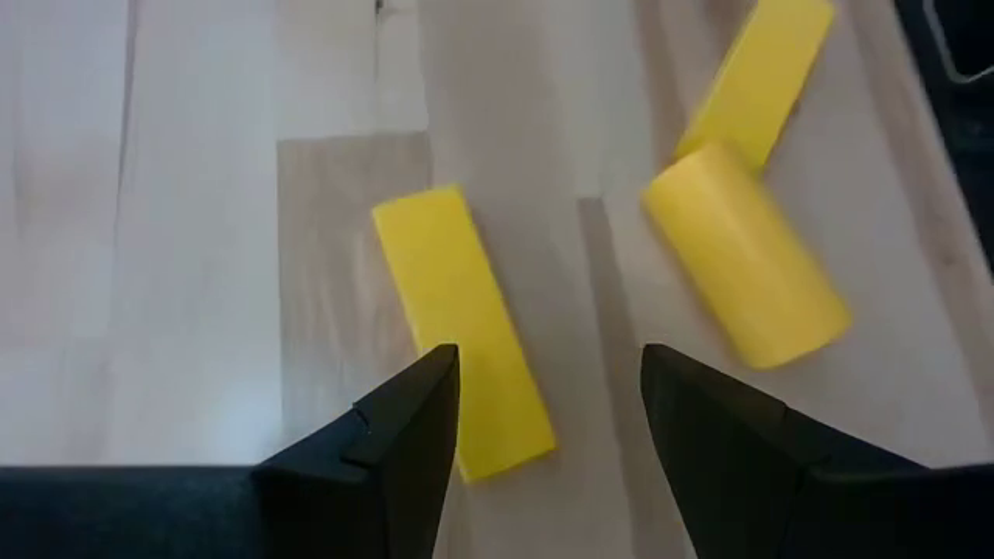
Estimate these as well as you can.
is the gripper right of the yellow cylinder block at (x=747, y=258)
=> No.
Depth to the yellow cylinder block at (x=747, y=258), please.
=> Around 131 mm.
